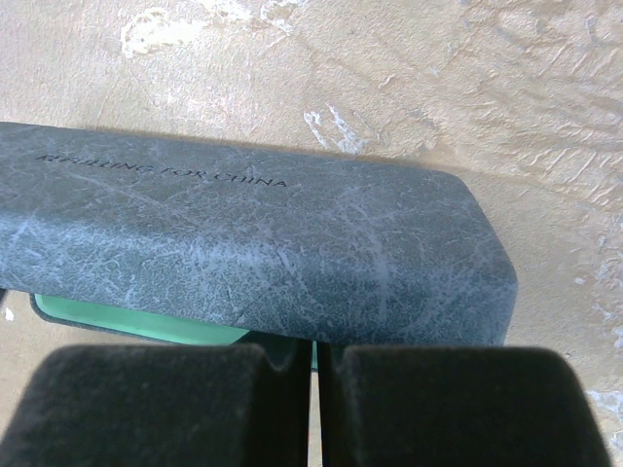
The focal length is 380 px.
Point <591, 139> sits 12.5 cm from the camera.
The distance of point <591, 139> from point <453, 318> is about 10.0 cm.
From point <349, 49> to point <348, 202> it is 6.8 cm.
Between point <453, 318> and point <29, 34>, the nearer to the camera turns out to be point <453, 318>.
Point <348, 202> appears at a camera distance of 9.1 cm.
